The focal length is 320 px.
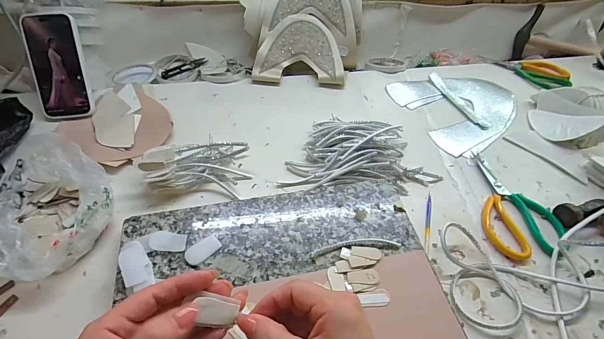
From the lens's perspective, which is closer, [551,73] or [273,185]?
[273,185]

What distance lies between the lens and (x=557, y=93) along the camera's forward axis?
0.610m

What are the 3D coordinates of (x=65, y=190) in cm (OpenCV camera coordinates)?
(-33.5, 2.9, 44.8)

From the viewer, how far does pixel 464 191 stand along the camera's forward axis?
0.508 metres

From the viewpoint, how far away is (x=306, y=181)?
498 mm

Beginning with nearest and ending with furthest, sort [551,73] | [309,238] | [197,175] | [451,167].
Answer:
[309,238]
[197,175]
[451,167]
[551,73]

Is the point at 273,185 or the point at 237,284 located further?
the point at 273,185

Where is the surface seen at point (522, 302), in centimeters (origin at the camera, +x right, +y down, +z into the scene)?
(28.0, 17.0, 40.6)

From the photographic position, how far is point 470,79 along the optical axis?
68.8 centimetres

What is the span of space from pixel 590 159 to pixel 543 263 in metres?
0.237

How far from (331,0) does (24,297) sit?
0.697 meters

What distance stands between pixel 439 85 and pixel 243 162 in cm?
44.4

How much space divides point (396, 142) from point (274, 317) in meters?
0.386

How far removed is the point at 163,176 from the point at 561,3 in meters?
0.957

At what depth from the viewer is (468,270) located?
0.422 m

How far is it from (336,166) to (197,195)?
8.48 inches

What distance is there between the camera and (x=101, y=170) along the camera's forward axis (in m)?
0.434

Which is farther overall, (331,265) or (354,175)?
(354,175)

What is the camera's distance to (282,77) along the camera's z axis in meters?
0.674

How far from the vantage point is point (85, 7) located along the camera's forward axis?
21.33 inches

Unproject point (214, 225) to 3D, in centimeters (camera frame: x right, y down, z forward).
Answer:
(-11.5, 7.5, 42.0)

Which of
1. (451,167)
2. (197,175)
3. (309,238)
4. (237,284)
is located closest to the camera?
(237,284)

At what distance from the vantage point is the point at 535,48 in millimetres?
820
